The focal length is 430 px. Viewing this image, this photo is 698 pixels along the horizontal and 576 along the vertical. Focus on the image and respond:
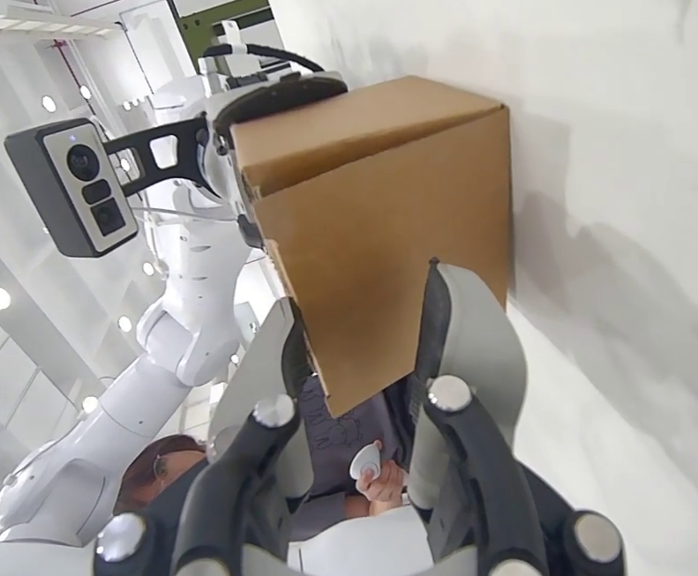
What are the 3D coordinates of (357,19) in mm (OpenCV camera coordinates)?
(4, -146, 226)

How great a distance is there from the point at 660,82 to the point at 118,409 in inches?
24.58

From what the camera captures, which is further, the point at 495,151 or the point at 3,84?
the point at 3,84

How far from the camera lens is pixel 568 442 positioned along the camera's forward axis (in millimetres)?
164

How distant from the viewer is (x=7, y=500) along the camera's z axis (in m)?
0.518

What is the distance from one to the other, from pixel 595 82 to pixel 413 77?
0.342 feet

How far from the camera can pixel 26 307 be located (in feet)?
16.058

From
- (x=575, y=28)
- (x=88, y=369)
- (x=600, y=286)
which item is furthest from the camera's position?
(x=88, y=369)

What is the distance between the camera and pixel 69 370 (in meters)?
5.274

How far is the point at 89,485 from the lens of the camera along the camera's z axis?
0.552 metres

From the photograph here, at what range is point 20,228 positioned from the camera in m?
5.036

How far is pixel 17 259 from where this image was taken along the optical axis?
4.830m

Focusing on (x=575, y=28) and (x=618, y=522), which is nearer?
(x=575, y=28)

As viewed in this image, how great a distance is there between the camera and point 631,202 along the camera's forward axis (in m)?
0.081

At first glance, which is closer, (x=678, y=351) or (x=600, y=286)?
(x=678, y=351)

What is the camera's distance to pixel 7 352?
4.612 m

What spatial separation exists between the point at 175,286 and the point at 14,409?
5.299m

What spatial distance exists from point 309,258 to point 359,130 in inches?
1.54

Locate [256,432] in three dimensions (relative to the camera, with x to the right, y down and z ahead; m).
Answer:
(-0.018, 0.028, 0.082)

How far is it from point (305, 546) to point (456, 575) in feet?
1.526

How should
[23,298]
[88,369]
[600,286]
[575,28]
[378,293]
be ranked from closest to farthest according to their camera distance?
[575,28] < [600,286] < [378,293] < [23,298] < [88,369]

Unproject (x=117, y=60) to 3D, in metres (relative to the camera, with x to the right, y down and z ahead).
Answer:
(-3.534, -3.475, 6.503)

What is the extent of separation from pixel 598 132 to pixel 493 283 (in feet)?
0.241
